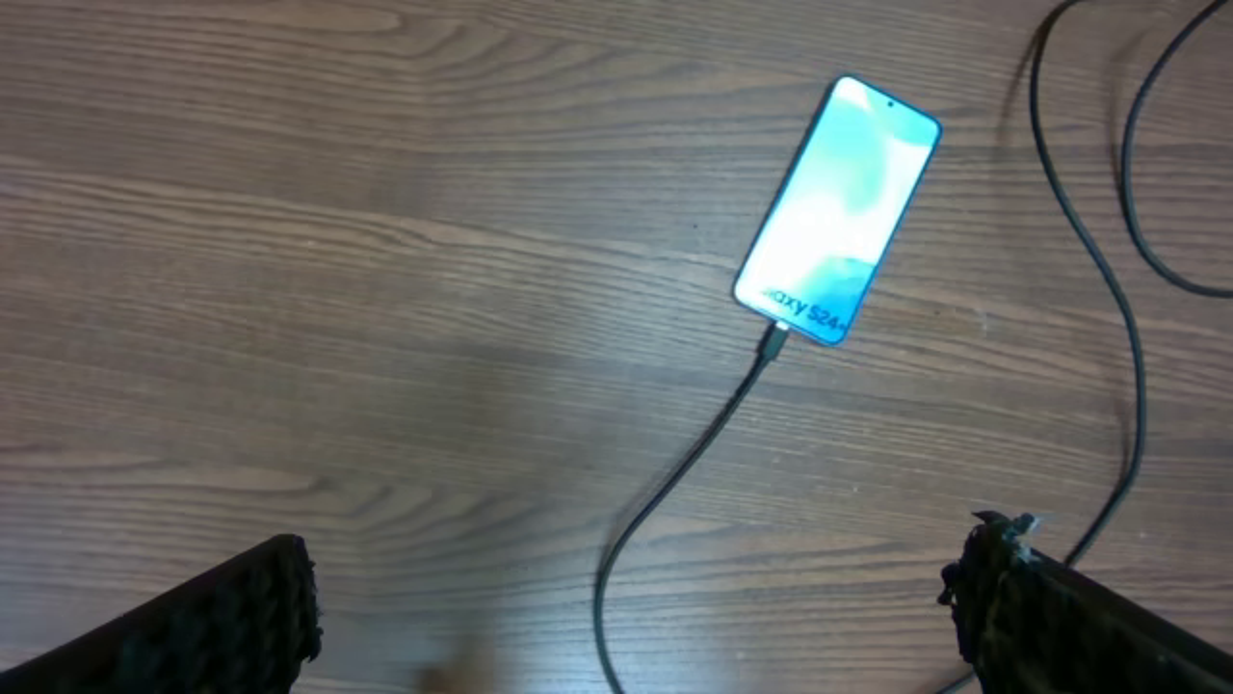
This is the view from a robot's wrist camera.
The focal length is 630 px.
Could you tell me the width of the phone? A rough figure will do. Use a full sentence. To grasp the phone, the gripper must open about 7 centimeters.
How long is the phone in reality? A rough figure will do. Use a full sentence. The actual length of the phone is close to 16 centimeters.
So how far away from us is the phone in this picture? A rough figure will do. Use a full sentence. The camera is separated from the phone by 39 centimeters.
